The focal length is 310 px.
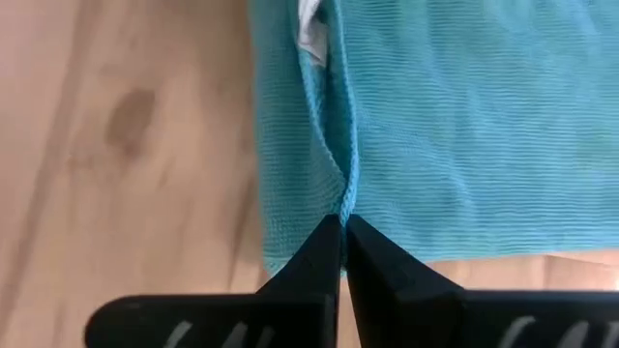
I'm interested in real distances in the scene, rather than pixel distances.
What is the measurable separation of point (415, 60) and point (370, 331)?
0.389ft

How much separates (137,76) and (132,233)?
66mm

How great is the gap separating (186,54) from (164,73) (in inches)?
0.50

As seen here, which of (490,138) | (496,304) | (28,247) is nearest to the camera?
(496,304)

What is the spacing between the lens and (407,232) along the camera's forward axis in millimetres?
128

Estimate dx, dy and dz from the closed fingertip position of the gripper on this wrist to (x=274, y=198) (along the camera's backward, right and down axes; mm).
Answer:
(-17, -25, -9)

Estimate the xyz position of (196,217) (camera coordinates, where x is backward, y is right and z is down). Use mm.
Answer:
(-129, -47, 18)

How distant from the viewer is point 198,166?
5.17 inches

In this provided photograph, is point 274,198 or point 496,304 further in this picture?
point 274,198

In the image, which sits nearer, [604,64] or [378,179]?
[378,179]

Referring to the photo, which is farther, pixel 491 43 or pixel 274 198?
pixel 491 43

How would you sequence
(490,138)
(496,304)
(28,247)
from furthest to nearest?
(490,138) > (28,247) > (496,304)

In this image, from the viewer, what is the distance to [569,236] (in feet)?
0.452

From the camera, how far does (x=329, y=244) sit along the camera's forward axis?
0.081 metres

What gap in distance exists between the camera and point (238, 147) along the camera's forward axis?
13.5 cm

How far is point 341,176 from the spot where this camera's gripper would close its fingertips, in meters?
0.021

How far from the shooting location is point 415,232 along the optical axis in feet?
0.423

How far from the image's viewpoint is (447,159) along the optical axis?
13.7cm

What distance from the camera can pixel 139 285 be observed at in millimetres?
123

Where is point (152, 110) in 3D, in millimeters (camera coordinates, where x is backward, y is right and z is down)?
(-132, -67, -27)

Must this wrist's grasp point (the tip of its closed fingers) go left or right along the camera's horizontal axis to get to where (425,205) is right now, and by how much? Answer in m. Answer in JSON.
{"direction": "right", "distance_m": 0.037}

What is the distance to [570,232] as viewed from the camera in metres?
0.138

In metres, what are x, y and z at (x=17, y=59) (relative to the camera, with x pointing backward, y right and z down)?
(-0.128, -0.121, -0.048)

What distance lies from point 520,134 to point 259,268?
13.2cm

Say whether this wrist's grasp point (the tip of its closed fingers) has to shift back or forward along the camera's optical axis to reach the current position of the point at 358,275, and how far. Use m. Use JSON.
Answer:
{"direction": "back", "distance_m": 0.029}

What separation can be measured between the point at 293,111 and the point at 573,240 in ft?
0.445

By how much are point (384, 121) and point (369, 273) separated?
0.083 meters
